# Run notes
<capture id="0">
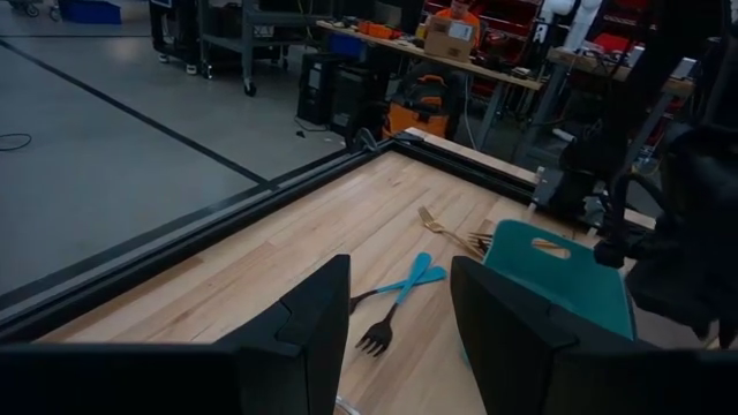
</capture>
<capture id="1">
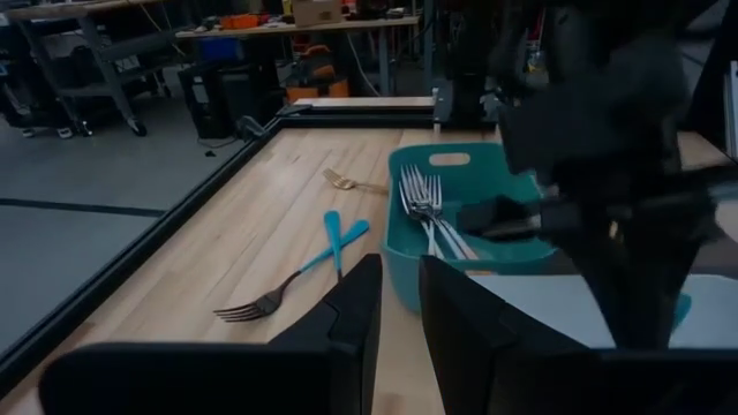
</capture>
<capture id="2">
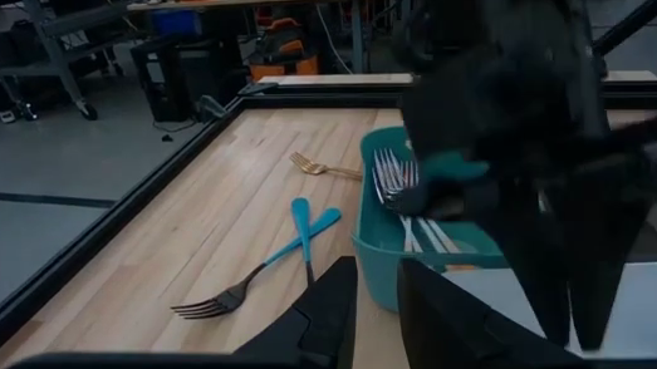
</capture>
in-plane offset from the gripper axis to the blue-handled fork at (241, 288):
left: 10.6 cm, then down: 13.9 cm
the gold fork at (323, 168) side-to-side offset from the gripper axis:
left: 4.1 cm
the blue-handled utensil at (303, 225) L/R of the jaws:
left
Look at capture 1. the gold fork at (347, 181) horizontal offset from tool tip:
left: 4.7 cm
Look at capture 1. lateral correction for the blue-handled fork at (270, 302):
left
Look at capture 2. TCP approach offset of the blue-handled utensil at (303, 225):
31.1 cm
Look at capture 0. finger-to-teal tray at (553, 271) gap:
43.3 cm
